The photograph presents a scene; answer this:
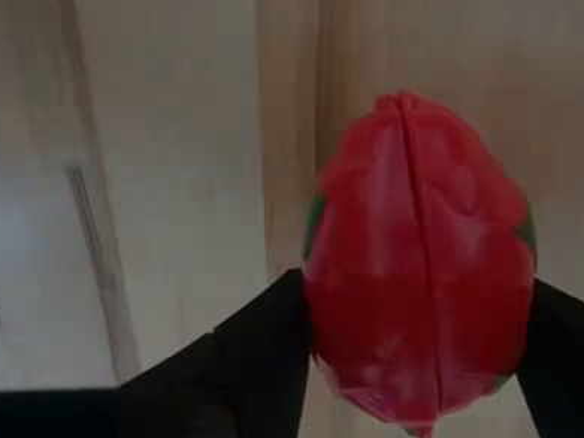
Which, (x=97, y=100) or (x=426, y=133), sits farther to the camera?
(x=97, y=100)

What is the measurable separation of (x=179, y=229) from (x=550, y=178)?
96 millimetres

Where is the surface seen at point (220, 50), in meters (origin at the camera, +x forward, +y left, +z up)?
(0.111, 0.016, 0.038)

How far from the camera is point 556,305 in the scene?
7.9 cm

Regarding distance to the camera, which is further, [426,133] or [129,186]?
[129,186]

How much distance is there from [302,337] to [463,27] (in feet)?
0.231

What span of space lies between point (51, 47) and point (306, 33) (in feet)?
0.200

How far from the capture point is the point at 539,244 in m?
0.113

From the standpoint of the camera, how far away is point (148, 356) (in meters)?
0.164

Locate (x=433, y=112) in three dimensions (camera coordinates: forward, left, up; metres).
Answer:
(0.081, -0.025, 0.018)

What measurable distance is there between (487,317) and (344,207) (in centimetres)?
3.0

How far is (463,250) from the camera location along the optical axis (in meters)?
0.074

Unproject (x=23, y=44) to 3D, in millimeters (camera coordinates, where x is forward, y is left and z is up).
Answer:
(122, 62, 41)

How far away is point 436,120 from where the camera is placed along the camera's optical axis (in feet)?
0.262

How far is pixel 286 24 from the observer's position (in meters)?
0.104

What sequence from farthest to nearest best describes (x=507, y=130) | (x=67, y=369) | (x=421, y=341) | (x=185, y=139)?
(x=67, y=369) → (x=185, y=139) → (x=507, y=130) → (x=421, y=341)

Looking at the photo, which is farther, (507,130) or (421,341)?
(507,130)

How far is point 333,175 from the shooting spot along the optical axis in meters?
0.085

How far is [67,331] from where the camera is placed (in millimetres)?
166

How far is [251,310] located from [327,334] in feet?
0.045

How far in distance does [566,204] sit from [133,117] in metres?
0.107

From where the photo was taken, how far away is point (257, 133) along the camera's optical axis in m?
0.118

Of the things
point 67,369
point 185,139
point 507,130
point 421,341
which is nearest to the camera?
point 421,341
